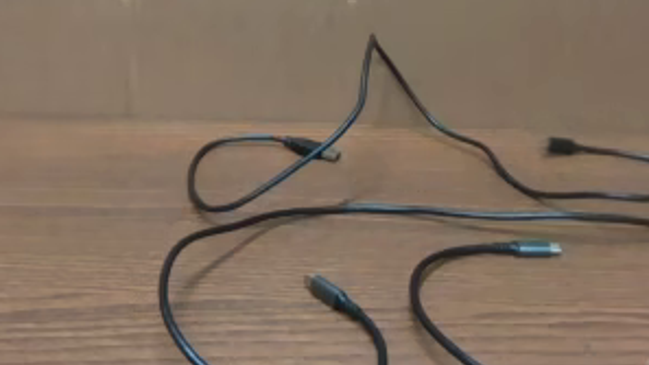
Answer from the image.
which is nearer, the spot at (x=610, y=127) or the spot at (x=202, y=230)
the spot at (x=202, y=230)
Quick one: depth of the spot at (x=204, y=158)? Roughly is fine.
~565 millimetres
Find the depth of the spot at (x=199, y=318). Roughly is fine.
~393 millimetres
Which is closest to the camera between the spot at (x=252, y=75) and the spot at (x=543, y=313)?
the spot at (x=543, y=313)
What's the z-distance of the spot at (x=558, y=121) from the camera? Roughly is fine.
~624 millimetres
Estimate how far the spot at (x=610, y=127) lies from the spot at (x=204, y=158) in the physical scene. Roughly is fine.
~351 millimetres
How much distance lies between the spot at (x=199, y=318) and the spot at (x=252, y=75), point to point? Roughly is fine.
~277 millimetres
